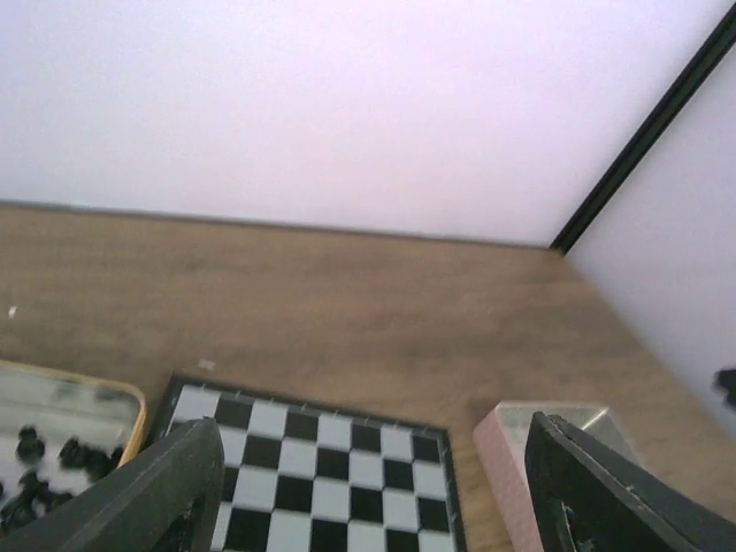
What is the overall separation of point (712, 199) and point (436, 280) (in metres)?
0.489

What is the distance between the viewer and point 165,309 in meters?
0.481

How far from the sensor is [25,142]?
1.634 feet

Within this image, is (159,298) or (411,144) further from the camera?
(411,144)

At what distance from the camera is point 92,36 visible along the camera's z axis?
45.3 centimetres

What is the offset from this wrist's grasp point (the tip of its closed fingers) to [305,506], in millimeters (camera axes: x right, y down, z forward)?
(-55, 149, 269)

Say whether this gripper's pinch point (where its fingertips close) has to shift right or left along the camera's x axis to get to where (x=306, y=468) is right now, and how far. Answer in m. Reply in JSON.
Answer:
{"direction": "left", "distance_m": 0.058}

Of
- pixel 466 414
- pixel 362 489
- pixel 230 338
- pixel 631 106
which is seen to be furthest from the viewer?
pixel 631 106

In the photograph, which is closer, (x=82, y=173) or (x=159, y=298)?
(x=159, y=298)

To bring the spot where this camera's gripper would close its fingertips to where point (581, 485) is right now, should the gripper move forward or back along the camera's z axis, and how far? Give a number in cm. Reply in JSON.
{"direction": "back", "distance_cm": 2.4}

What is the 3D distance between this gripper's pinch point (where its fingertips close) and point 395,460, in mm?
357

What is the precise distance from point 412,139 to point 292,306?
316 millimetres

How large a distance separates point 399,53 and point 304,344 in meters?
0.388

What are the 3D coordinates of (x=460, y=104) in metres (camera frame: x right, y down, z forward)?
(0.130, -0.260, 0.663)

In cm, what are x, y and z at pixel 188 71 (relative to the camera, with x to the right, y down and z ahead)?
(-20.9, -23.6, 50.6)

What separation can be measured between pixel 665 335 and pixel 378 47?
0.691 metres

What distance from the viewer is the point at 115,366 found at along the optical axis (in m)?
0.414

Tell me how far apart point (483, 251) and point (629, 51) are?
15.34 inches

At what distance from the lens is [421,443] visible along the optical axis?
1.476 ft

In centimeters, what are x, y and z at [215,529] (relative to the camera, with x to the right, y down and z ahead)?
(-11.6, 18.4, 32.9)

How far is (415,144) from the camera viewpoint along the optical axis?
2.253 ft

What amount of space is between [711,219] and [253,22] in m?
0.764

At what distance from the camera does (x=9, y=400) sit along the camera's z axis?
13.65 inches

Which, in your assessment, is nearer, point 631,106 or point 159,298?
point 159,298

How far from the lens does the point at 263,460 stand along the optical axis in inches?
14.98

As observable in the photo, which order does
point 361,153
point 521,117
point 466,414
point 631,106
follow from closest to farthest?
point 466,414 < point 361,153 < point 521,117 < point 631,106

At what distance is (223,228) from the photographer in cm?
61.8
